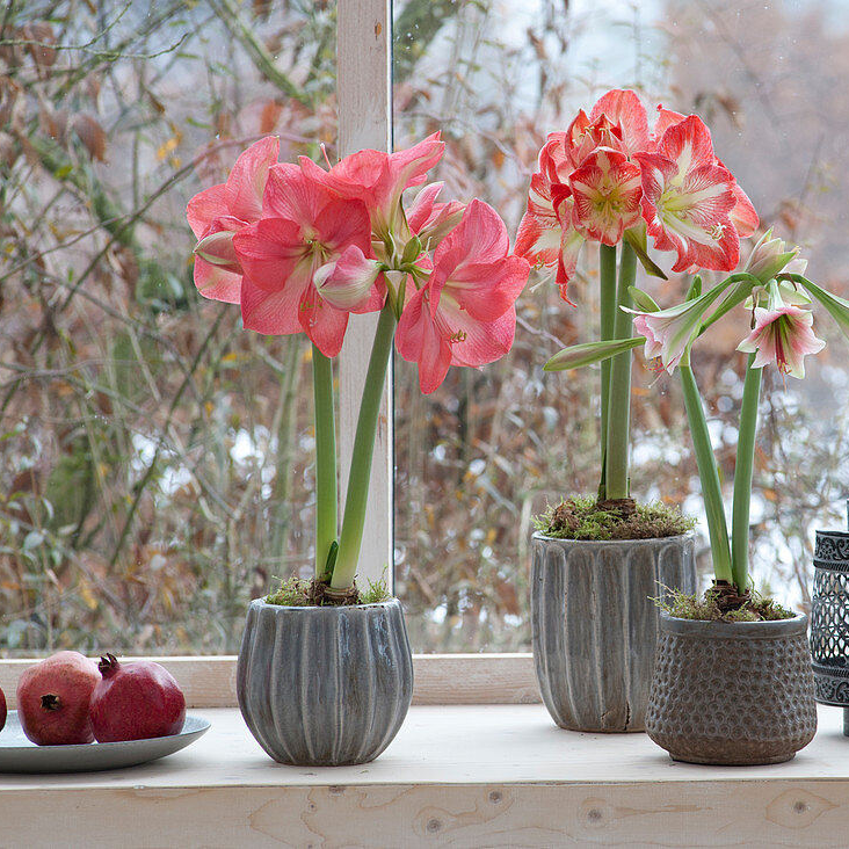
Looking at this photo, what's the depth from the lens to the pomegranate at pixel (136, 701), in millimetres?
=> Somewhere near 1647 mm.
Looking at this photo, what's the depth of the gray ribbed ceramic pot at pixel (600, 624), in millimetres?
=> Somewhere near 1750 mm.
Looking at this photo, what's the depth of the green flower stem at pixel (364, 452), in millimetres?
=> Somewhere near 1703 mm.
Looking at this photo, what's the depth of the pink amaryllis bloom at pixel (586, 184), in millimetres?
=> Somewhere near 1747 mm.
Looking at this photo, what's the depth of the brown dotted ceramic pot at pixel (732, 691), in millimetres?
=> Somewhere near 1625 mm.
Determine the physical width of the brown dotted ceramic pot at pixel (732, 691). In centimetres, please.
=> My estimate is 14.5 cm.
